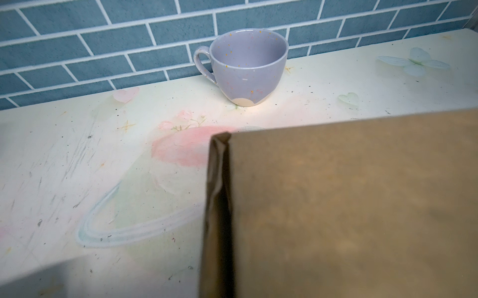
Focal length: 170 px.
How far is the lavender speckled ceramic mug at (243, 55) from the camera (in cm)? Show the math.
Actual size ~ 12.5 cm
Opposite edges: (221, 35), (275, 86)
Size in pixels = sqrt((275 - 221)**2 + (86 - 35)**2) = 74 px
Distance from the camera = focal length * actual size / size in pixels = 170 * 12.5 / 74 = 28.7 cm
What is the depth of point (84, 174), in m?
0.25
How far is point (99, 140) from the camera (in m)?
0.28
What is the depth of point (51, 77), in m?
0.35
